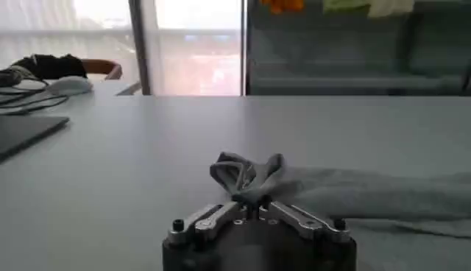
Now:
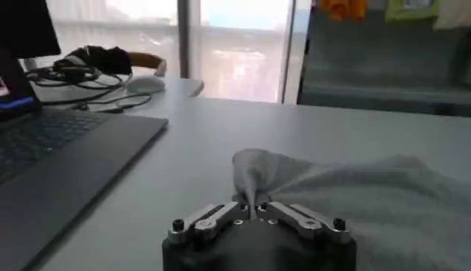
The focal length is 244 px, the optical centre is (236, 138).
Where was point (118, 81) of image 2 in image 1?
[43, 85]
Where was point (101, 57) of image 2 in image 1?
[51, 65]
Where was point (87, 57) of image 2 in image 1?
[33, 66]
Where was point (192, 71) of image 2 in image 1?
[152, 73]
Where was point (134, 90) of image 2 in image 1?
[56, 92]
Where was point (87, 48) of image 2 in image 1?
[35, 57]
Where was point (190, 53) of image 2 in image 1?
[149, 56]
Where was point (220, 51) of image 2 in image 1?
[179, 53]
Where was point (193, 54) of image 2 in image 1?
[151, 58]
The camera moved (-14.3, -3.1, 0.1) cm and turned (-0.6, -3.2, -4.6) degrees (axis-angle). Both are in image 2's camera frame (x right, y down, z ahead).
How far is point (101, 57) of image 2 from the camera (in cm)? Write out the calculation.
Match in image 1: (51, 65)
Lens distortion: small
Corrected for the turn = (51, 65) rotated by (0.6, 3.2, 4.6) degrees = (77, 52)
Disparity in x = 77 - 101 = -24 px
Pixels from centre = 77 - 236 = -159 px
Depth = (focal length * move right - pixels from centre * move ahead) / disparity = (244 * (-14.3) - (-159) * 0.1) / (-24) = (-3489.2 - (-15.9)) / (-24) = -3473.3 / (-24) = 144.7 cm
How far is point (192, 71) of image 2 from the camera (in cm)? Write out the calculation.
Match in image 1: (152, 73)
Lens distortion: small
Corrected for the turn = (152, 73) rotated by (0.6, 3.2, 4.6) degrees = (172, 65)
Disparity in x = 172 - 192 = -20 px
Pixels from centre = 172 - 236 = -64 px
Depth = (focal length * move right - pixels from centre * move ahead) / disparity = (244 * (-14.3) - (-64) * 0.1) / (-20) = (-3489.2 - (-6.4)) / (-20) = -3482.8 / (-20) = 174.1 cm
